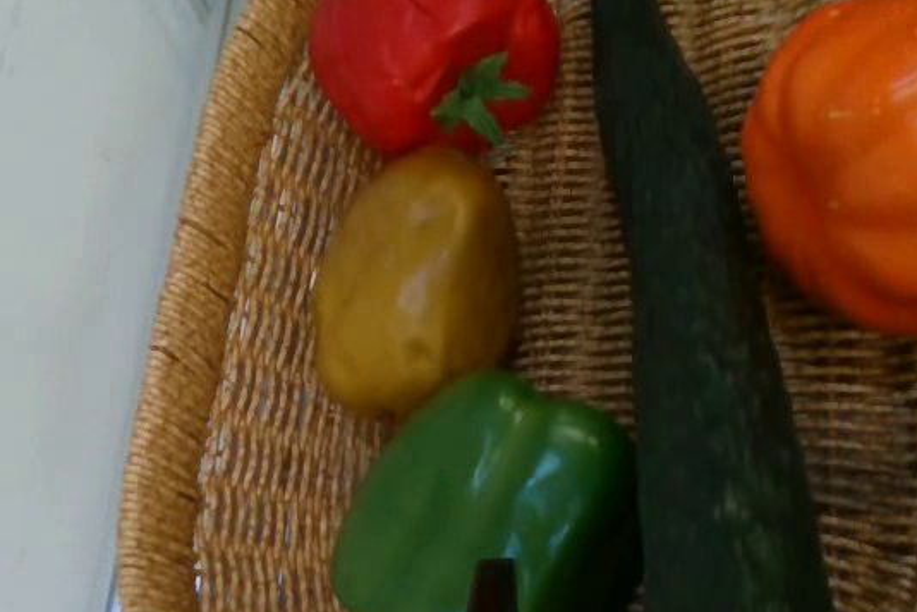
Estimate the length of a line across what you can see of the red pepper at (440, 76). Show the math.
Real span ≈ 7.7 cm
Edge pixels: (316, 76), (555, 76)
Span in the image = 555 − 316 = 239 px
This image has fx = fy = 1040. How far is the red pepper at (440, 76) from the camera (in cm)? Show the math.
Distance from the camera = focal length × real span ÷ span in the image = 1040 × 7.7 ÷ 239 = 33.5 cm
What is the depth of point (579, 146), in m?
0.355
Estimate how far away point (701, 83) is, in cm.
34.0
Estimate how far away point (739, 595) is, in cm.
20.1
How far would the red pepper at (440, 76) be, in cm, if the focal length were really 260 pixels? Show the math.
Distance from the camera = focal length × real span ÷ span in the image = 260 × 7.7 ÷ 239 = 8.4 cm
